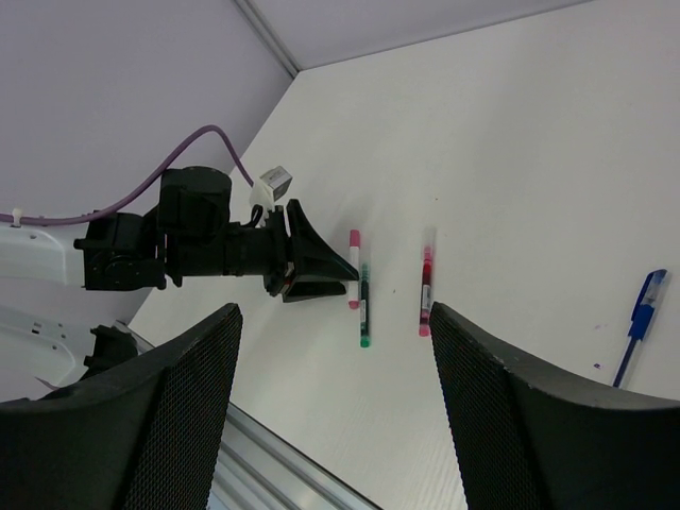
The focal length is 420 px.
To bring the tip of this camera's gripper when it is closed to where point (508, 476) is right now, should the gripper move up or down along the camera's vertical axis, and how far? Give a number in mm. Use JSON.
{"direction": "down", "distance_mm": 23}

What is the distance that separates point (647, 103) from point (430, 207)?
10.03 inches

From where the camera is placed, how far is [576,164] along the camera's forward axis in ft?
1.48

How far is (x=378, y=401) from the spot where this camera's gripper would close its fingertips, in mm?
316

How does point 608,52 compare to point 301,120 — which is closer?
point 608,52

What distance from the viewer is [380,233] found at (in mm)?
560

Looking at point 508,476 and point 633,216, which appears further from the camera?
point 633,216

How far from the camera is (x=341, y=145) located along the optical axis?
0.73 metres

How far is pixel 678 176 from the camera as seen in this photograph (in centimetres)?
38.5

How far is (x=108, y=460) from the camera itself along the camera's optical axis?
0.213 ft

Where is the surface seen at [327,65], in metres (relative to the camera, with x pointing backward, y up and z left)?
(-0.943, 0.435, 0.024)

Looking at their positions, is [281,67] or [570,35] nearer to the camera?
[570,35]

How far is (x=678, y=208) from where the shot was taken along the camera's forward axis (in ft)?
1.22

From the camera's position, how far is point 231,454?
1.643 ft

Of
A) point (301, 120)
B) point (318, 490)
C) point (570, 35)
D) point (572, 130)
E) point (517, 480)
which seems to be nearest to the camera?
point (517, 480)

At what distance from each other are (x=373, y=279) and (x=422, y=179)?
16.1cm

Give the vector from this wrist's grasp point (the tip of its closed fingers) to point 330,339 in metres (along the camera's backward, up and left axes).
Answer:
(-0.362, -0.081, 0.007)

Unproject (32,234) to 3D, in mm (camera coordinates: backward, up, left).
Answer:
(-385, 21, 287)

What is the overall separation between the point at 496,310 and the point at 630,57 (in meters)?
0.35

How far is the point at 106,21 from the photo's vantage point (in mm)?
752

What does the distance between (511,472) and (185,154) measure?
3.065 feet

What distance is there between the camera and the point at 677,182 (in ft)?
1.26

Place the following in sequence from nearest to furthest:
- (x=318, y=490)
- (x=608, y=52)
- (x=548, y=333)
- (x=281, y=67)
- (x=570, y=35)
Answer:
(x=548, y=333), (x=318, y=490), (x=608, y=52), (x=570, y=35), (x=281, y=67)

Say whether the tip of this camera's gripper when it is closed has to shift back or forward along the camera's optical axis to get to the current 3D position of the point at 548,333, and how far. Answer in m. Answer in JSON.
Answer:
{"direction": "forward", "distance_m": 0.227}

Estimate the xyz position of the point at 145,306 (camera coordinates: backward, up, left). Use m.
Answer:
(-0.808, -0.098, 0.378)

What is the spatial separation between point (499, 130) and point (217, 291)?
0.50 metres

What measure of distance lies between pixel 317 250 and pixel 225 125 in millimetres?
598
